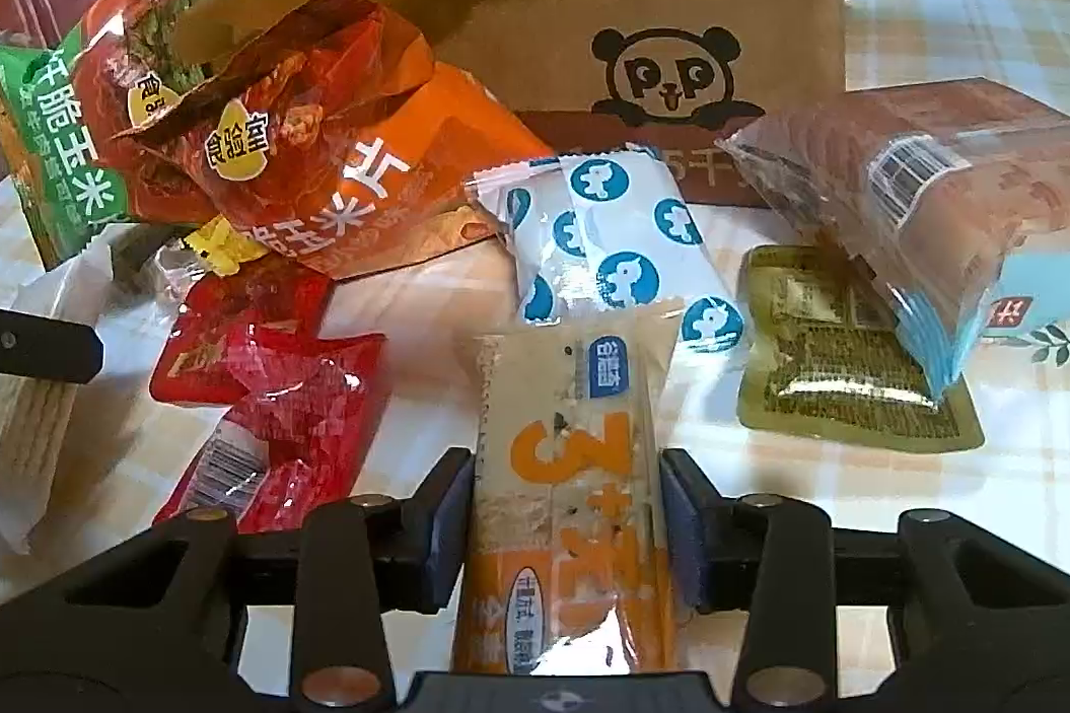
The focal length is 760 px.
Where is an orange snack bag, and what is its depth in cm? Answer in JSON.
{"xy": [567, 572], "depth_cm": 10.7}
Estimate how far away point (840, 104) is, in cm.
20.0
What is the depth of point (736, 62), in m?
0.215
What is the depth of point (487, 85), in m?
0.253
